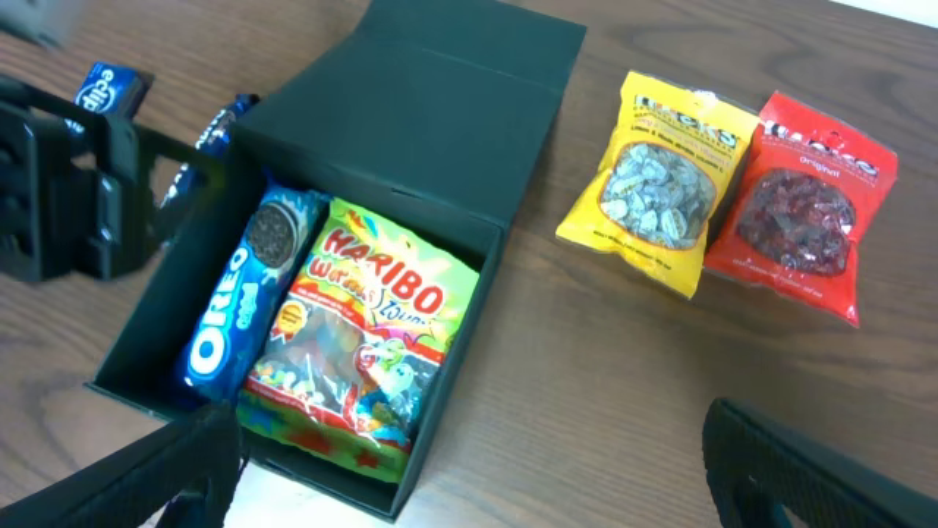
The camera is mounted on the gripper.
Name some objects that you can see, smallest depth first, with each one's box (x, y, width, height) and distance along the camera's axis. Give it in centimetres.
blue Oreo cookie package: [177, 183, 148, 217], 31.8 cm
Haribo candy bag: [237, 198, 241, 285], 32.7 cm
red candy bag: [705, 92, 193, 235], 35.5 cm
black cardboard box: [89, 0, 496, 519], 36.5 cm
yellow candy bag: [557, 72, 201, 226], 36.7 cm

